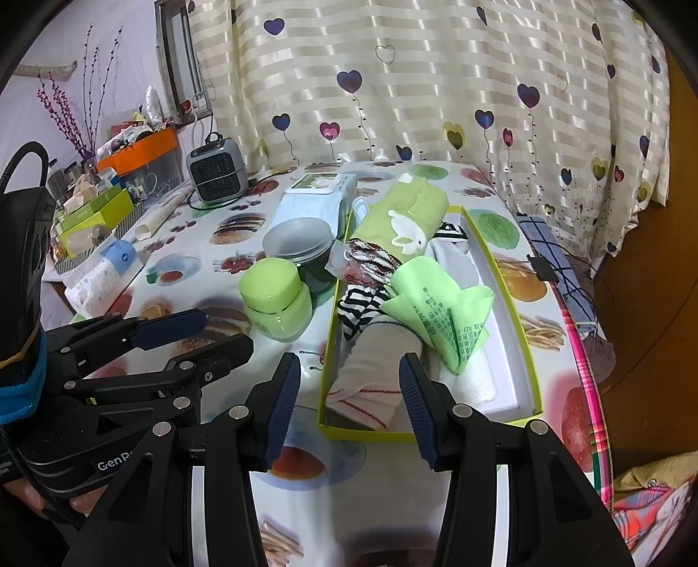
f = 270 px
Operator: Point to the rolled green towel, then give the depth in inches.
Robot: (406,217), 8.5 in
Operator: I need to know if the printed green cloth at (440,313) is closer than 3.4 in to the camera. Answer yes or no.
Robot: No
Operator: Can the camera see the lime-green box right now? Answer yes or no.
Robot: Yes
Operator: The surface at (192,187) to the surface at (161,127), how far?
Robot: About 9.5 in
